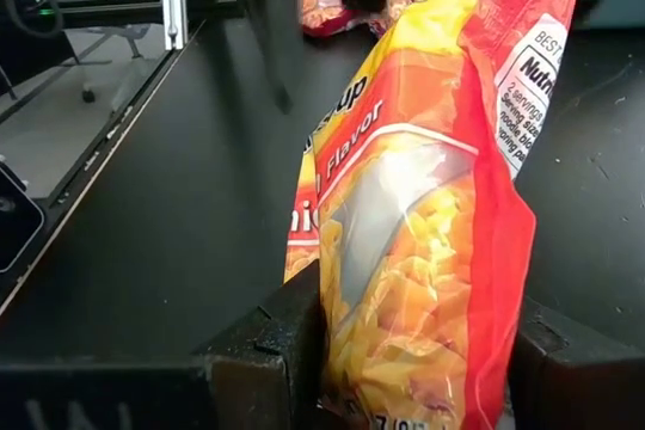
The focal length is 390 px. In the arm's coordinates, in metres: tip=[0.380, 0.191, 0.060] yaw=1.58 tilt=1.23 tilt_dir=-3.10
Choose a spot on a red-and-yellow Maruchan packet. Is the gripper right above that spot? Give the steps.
Red-and-yellow Maruchan packet: at (425, 135)
Where the gripper would land: (396, 282)
Error right in the image ≈ 0.007 m
Error up in the image ≈ -0.002 m
Image right, in the arm's axes = (cos(yaw), sin(yaw)) = (cos(1.58), sin(1.58)) = (-0.009, 1.000)
Image up, in the arm's axes = (-sin(yaw), cos(yaw)) = (-1.000, -0.009)
Move = error right × image right + error up × image up = 0.007 × (-0.009, 1.000) + (-0.002) × (-1.000, -0.009) = (0.002, 0.007) m
Target = tip + move = (0.380, 0.191) + (0.002, 0.007) = (0.382, 0.198) m
Length of the move = √(0.002² + 0.007²) = 0.007 m
Lined up (within 0.02 m)? 0.007 < 0.02, so yes
